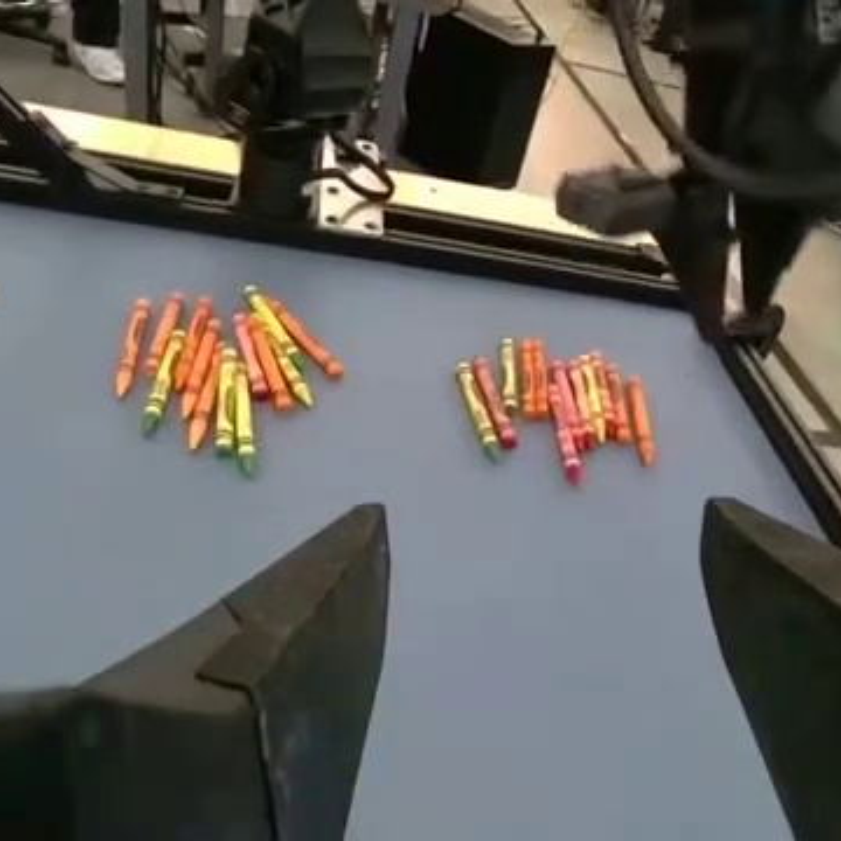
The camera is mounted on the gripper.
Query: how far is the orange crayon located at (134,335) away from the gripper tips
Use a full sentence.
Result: From the fingertips, the distance to the orange crayon located at (134,335) comes to 405 mm.
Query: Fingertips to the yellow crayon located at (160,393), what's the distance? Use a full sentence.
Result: The separation between the fingertips and the yellow crayon located at (160,393) measures 358 mm.
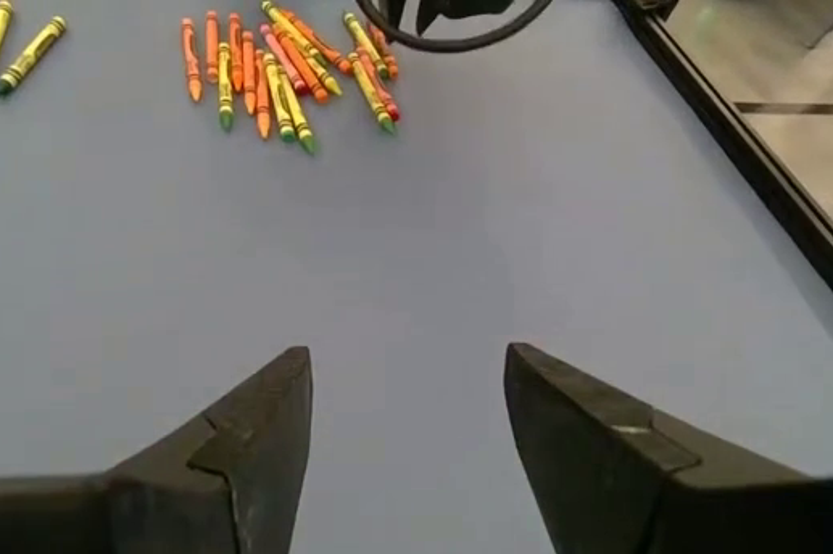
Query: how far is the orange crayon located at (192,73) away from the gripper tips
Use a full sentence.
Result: From the fingertips, the distance to the orange crayon located at (192,73) comes to 330 mm.
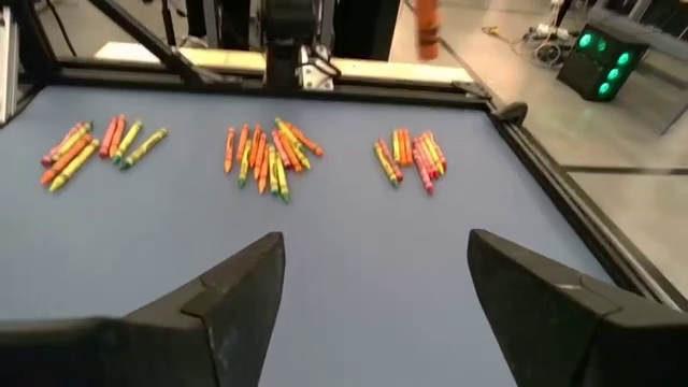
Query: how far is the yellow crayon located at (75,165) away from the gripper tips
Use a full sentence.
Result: From the fingertips, the distance to the yellow crayon located at (75,165) comes to 438 mm.
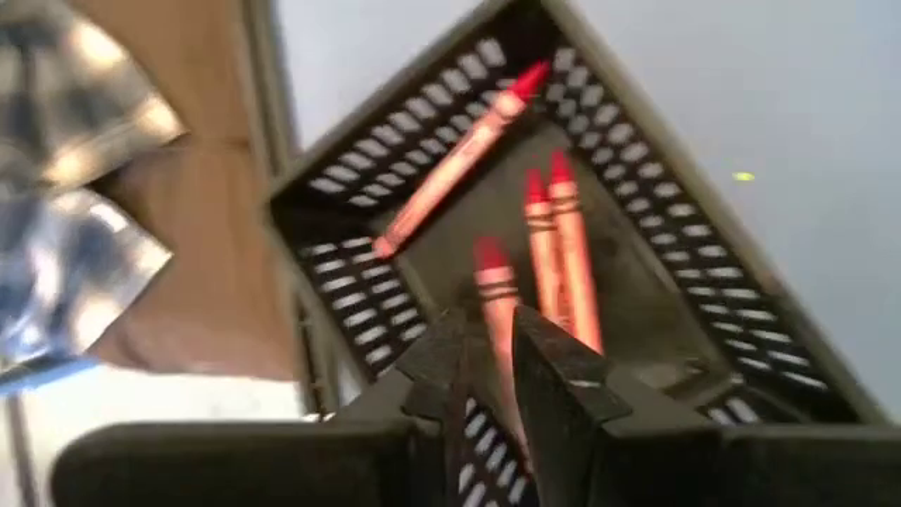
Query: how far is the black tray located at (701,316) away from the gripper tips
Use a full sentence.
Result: From the fingertips, the distance to the black tray located at (701,316) comes to 89 mm.
